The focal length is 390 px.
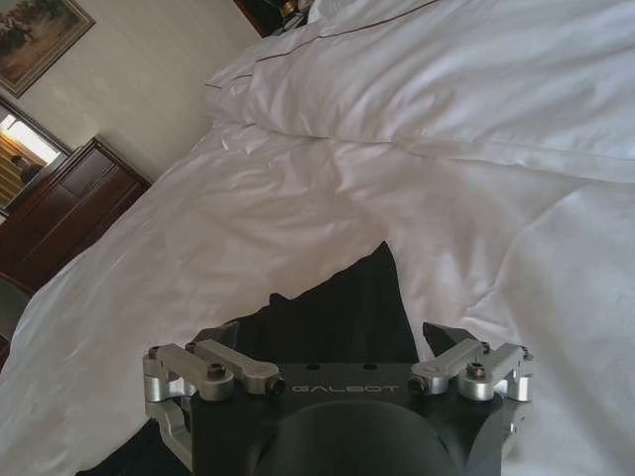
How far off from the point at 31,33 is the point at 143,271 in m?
2.884

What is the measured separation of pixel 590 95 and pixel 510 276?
0.155 meters

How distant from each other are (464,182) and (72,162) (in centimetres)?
294.7

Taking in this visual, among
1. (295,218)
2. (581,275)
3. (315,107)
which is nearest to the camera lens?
(581,275)

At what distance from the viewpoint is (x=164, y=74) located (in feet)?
10.288

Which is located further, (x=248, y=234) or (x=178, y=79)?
(x=178, y=79)

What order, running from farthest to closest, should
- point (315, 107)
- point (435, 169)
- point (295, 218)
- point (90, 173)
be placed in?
point (90, 173)
point (315, 107)
point (295, 218)
point (435, 169)

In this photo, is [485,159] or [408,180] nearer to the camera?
[485,159]

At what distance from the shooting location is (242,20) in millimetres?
3250

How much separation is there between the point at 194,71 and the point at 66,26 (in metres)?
0.917

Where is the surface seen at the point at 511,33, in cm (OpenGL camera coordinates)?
(18.7, 19.8, -36.6)

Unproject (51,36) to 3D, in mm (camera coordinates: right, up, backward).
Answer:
(-1880, 1475, -2762)

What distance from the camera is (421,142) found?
460mm

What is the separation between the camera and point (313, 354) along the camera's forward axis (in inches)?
14.94

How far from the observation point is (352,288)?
388 mm

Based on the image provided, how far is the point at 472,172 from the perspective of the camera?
1.299ft

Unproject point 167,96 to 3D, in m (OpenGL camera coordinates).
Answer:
(-1.208, 1.199, -3.193)

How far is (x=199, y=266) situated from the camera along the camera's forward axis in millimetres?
686

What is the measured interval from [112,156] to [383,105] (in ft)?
9.030

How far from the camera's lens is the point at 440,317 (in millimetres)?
311

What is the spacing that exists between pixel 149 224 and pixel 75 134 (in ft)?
8.101

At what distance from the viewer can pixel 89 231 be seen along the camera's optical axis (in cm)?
283.3
